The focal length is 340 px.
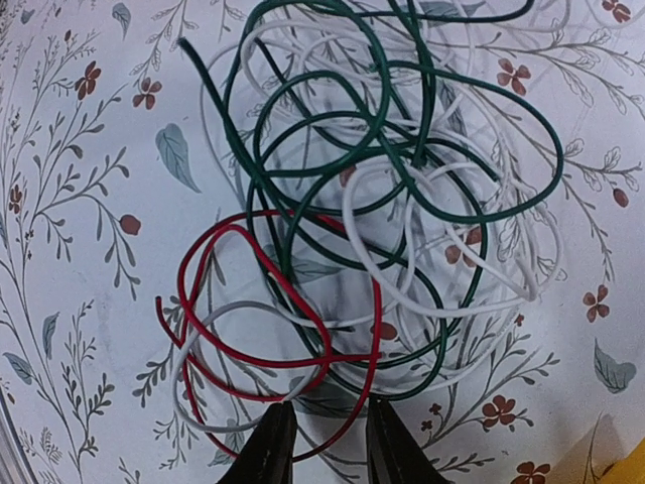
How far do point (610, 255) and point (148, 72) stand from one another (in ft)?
0.627

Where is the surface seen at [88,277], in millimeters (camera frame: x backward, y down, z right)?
(-121, 16, -100)

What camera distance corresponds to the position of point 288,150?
109mm

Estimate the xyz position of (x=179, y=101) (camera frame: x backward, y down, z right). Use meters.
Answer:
(-0.117, -0.053, -0.055)

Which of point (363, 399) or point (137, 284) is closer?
point (363, 399)

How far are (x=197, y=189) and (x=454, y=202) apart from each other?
86 mm

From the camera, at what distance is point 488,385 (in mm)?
95

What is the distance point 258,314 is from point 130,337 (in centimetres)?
5.7

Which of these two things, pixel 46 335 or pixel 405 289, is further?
pixel 46 335

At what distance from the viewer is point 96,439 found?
0.119 metres

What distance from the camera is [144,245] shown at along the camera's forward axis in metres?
0.116

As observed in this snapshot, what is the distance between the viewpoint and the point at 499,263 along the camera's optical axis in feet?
0.317

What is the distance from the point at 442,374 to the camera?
98mm

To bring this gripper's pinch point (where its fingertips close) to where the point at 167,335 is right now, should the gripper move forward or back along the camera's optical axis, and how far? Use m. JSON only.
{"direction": "forward", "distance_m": 0.020}

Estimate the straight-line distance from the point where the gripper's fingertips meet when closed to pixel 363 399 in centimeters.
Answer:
1.2

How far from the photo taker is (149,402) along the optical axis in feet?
0.375

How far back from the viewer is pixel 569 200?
93 millimetres

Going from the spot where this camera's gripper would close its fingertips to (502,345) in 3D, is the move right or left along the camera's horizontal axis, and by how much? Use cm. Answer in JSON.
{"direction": "right", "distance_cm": 5.5}

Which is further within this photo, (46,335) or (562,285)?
(46,335)

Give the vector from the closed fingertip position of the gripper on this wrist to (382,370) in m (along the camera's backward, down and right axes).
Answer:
(-0.008, -0.011, 0.017)

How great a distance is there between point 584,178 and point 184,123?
0.472 ft

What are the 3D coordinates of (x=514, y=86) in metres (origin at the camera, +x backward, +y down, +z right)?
(-0.097, -0.052, 0.065)

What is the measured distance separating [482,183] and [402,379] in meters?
0.066

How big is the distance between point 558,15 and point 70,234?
226mm

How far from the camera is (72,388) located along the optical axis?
122 mm
